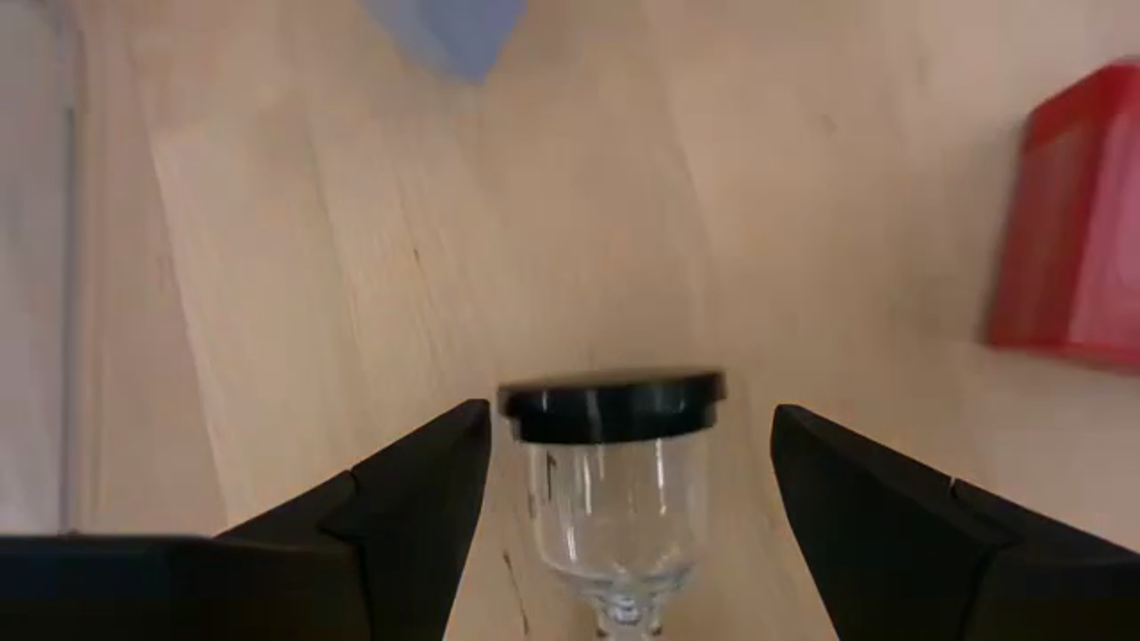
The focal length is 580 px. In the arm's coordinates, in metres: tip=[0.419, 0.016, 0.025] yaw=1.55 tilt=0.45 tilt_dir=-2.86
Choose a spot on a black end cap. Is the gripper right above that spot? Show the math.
Black end cap: at (613, 408)
Spot straight below the gripper: (628, 426)
Offset right in the image ~ -0.001 m
Offset up in the image ~ 0.004 m
Image right, in the arm's axes = (cos(yaw), sin(yaw)) = (cos(1.55), sin(1.55)) = (0.021, 1.000)
Image up, in the arm's axes = (-sin(yaw), cos(yaw)) = (-1.000, 0.021)
Move = offset right * image right + offset up * image up = -0.001 * (0.021, 1.000) + 0.004 * (-1.000, 0.021) = (-0.004, -0.001) m
Goal = tip + move = (0.419, 0.016) + (-0.004, -0.001) = (0.415, 0.015) m
Length of the move = sqrt((-0.004)**2 + (-0.001)**2) = 0.004 m
Lined up (within 0.02 m)? 0.004 < 0.02, so yes
